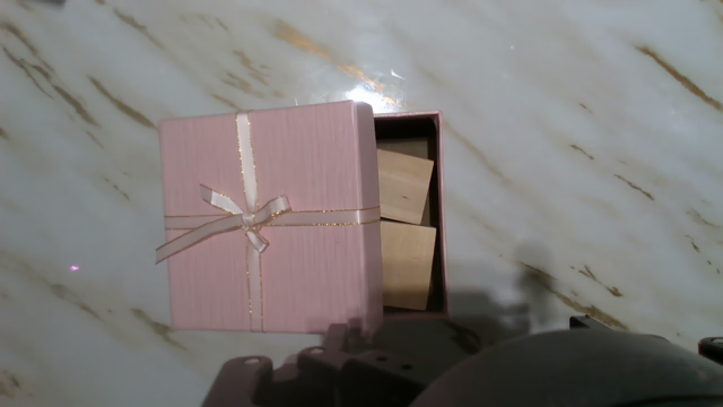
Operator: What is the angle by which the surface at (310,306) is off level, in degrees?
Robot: 17
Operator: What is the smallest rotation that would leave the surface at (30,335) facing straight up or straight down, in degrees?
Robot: 0
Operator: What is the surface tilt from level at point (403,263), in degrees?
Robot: 1
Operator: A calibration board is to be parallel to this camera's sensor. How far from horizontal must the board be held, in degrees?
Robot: 2
